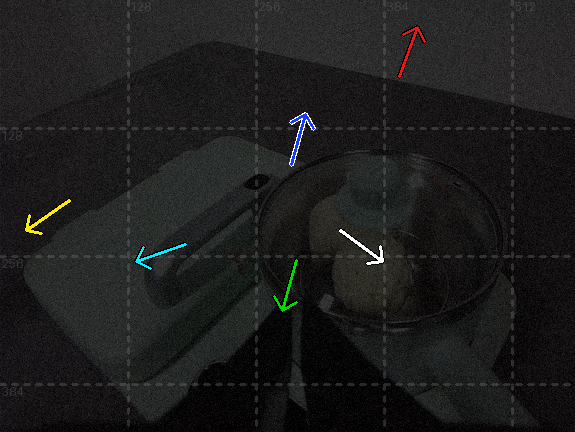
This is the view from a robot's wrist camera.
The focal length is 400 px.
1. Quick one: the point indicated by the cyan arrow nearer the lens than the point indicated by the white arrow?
No.
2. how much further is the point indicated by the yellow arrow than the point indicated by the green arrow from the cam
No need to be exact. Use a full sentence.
With the point indicated by the green arrow set to zero depth, the point indicated by the yellow arrow sits at 40 cm.
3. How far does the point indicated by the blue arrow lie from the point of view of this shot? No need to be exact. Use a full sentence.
The point indicated by the blue arrow appears at a camera distance of 68 cm.
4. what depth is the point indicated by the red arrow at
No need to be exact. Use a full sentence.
The picture puts the point indicated by the red arrow at a depth of 66 cm.
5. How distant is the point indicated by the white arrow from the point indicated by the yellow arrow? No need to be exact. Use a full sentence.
The distance of the point indicated by the yellow arrow from the point indicated by the white arrow is about 47 cm.
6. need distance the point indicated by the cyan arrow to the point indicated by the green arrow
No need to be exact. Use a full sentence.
The point indicated by the green arrow lies at a distance from the point indicated by the cyan arrow of about 26 cm.
